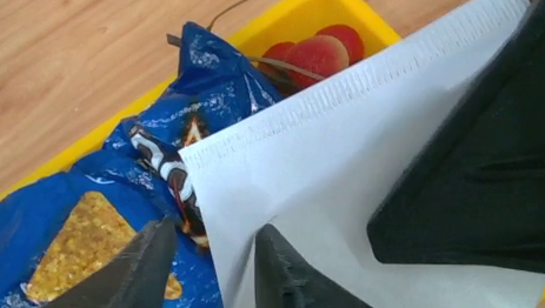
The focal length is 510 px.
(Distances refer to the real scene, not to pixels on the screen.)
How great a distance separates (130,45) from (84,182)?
19.8 cm

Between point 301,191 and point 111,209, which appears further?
point 111,209

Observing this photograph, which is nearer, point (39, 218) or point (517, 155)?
point (517, 155)

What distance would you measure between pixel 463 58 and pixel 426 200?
34 mm

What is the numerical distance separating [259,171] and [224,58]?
17.5 centimetres

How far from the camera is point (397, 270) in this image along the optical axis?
0.457 ft

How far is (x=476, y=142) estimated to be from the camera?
11.5cm

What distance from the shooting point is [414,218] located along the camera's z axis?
5.11 inches

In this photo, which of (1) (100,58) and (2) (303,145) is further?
(1) (100,58)

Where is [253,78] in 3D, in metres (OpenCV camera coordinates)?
(-0.012, -0.044, 0.301)

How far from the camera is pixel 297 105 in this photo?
141mm

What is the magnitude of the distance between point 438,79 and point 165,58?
33.9 centimetres

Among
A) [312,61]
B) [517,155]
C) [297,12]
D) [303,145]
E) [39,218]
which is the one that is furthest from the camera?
[297,12]

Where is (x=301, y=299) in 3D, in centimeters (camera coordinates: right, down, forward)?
(0.5, 2.5, 8.9)

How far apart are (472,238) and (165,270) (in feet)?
0.241

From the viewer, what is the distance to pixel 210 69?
0.312 metres

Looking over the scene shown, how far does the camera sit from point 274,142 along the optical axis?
14.5 centimetres

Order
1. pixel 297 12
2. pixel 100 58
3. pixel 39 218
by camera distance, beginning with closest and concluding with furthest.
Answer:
1. pixel 39 218
2. pixel 297 12
3. pixel 100 58

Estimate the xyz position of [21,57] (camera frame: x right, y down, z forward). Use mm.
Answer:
(-227, -88, 440)

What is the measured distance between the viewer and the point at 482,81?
0.351ft

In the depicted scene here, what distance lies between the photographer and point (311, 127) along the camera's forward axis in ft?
0.457

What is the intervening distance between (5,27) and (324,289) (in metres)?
0.464

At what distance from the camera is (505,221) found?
0.120 m
